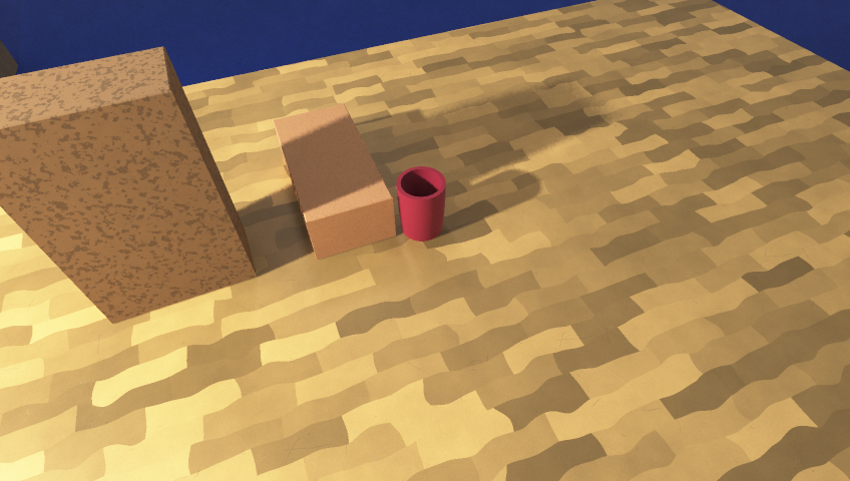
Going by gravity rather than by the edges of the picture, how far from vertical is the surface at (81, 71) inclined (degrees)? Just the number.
90
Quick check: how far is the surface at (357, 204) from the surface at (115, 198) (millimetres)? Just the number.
158
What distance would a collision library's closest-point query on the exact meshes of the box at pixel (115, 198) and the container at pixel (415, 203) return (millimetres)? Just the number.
123
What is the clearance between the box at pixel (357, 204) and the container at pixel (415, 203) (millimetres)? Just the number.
5
